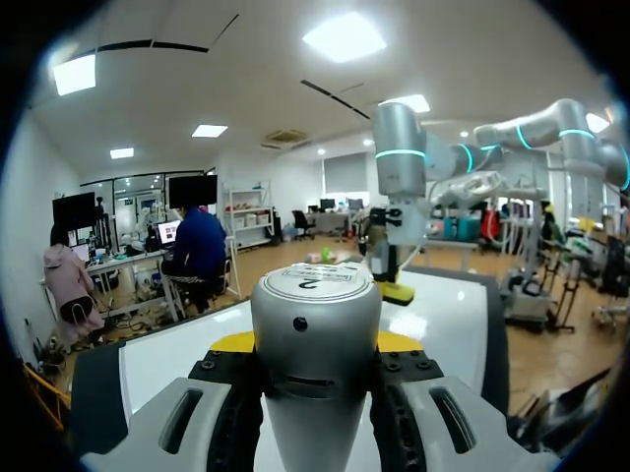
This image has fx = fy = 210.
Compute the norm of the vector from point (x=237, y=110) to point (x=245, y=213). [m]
Around 2.67 metres.
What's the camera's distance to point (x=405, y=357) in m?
Around 0.07 metres.
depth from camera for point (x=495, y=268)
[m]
Around 2.50 metres.
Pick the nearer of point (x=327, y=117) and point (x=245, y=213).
Point (x=327, y=117).
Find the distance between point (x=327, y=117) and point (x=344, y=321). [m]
Around 3.97 metres.
